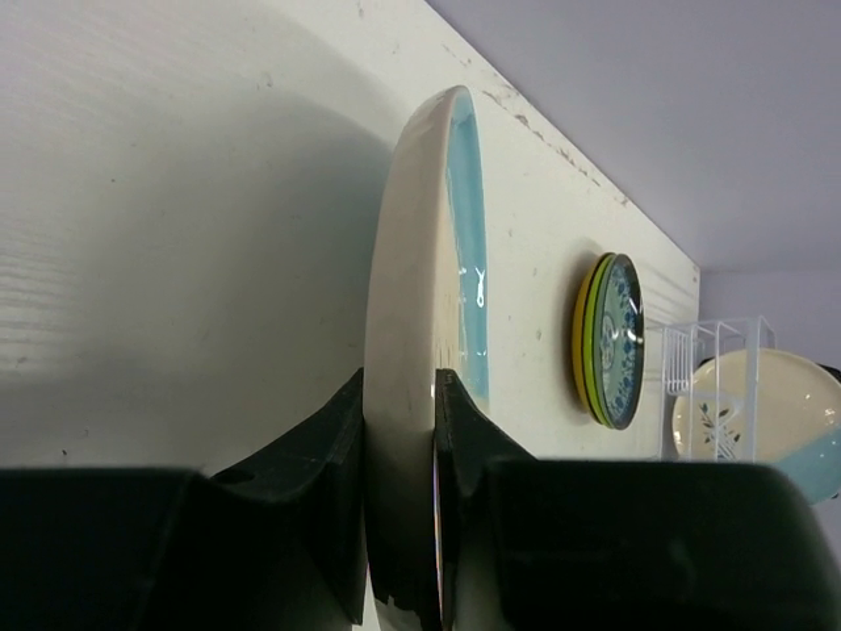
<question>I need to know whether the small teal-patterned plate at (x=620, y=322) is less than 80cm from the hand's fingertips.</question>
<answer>yes</answer>
